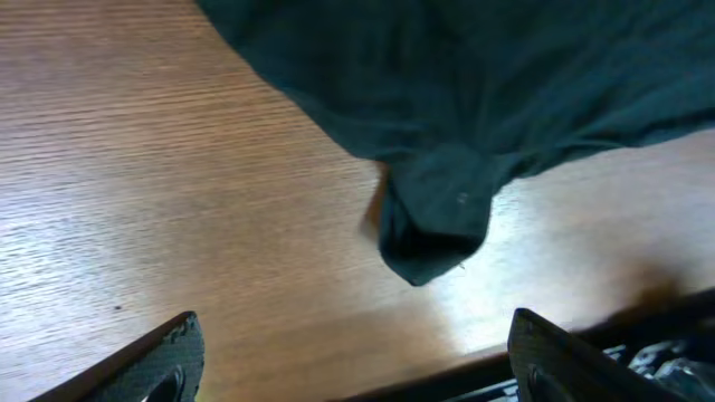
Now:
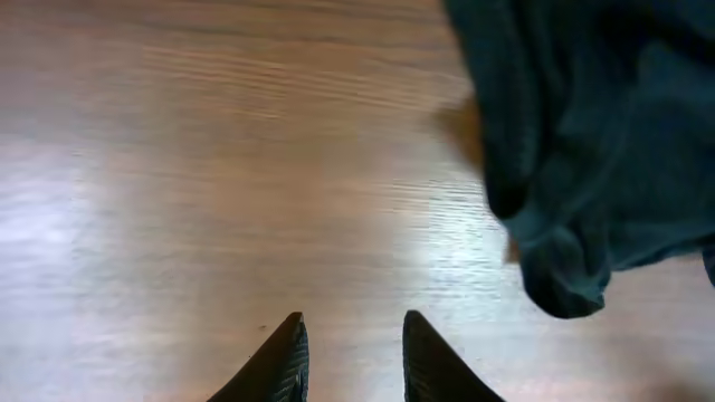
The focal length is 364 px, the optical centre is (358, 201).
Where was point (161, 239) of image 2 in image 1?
out of view
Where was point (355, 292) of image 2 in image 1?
[213, 242]
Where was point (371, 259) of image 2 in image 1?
[211, 199]
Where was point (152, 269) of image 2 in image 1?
out of view
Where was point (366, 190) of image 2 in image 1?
[156, 110]
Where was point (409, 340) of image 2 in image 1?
on the gripper
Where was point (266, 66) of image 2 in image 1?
out of view
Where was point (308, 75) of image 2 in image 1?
out of view
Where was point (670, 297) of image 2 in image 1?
[600, 172]
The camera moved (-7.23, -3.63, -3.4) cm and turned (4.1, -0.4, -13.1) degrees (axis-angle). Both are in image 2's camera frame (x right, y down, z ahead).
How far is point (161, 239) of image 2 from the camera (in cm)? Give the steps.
Same point in image 1: out of view, so can't triangulate
Estimated depth ≈ 17.5 cm
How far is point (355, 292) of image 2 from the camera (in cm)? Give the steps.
Same point in image 1: (213, 242)
Lens distortion: small
With the camera's turn undone = (213, 242) rotated by (-4.1, 0.4, 13.1) degrees = (206, 234)
Parallax in x = 206 − 355 = -149 px
Pixels from centre = 206 − 358 = -152 px
Depth = (focal length × move right − pixels from centre × move ahead) / parallax = (364 × (-7.23) − (-152) × (-3.4)) / (-149) = (-2631.72 − 516.8) / (-149) = -3148.52 / (-149) = 21.1 cm
